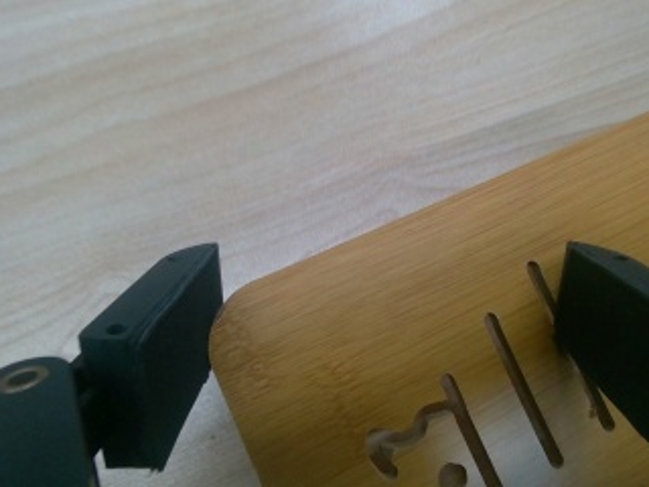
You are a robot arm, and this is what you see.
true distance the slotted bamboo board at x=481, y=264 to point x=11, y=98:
154 millimetres
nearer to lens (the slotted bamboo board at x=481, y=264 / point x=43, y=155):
The slotted bamboo board at x=481, y=264
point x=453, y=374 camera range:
85 millimetres
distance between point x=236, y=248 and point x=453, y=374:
75 millimetres
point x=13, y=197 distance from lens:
136 millimetres
